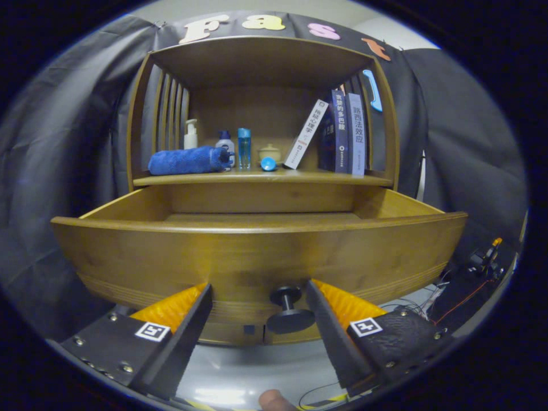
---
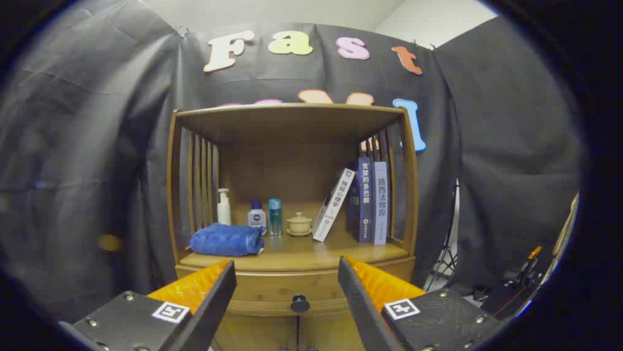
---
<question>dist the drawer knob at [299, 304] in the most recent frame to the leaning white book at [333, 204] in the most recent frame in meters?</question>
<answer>approx. 0.331 m</answer>
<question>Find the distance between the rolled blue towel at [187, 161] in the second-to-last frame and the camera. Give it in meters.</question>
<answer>approx. 0.339 m</answer>
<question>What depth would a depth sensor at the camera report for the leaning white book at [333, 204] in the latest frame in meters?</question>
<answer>approx. 0.572 m</answer>
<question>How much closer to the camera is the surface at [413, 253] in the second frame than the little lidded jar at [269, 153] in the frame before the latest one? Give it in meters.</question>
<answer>0.124 m</answer>
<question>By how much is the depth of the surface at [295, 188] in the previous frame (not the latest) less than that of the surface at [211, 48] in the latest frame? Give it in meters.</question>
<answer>0.362 m</answer>
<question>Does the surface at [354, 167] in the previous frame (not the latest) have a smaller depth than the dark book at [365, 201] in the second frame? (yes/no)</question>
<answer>yes</answer>
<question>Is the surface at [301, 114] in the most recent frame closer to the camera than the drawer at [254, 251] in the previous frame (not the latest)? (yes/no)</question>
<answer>no</answer>
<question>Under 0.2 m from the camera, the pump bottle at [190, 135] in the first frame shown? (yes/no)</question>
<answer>no</answer>
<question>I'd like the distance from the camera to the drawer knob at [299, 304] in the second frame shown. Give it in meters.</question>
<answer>approx. 0.306 m</answer>
